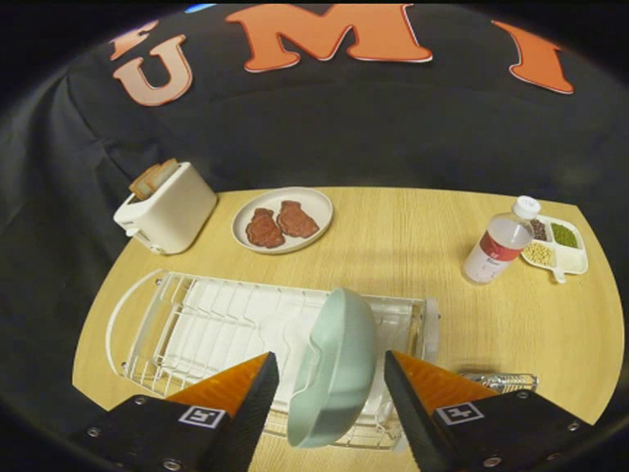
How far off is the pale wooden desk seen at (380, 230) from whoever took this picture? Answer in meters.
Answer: Roughly 0.451 meters.
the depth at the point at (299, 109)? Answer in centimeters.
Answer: I'd say 48.1 centimeters.
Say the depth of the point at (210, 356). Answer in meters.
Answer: Looks like 0.349 meters.
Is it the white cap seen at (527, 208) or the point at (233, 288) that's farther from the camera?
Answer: Looks like the point at (233, 288).
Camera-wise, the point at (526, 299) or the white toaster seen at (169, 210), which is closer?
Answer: The closer one is the point at (526, 299).
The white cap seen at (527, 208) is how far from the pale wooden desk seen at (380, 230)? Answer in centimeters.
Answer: The distance is about 26.0 centimeters.
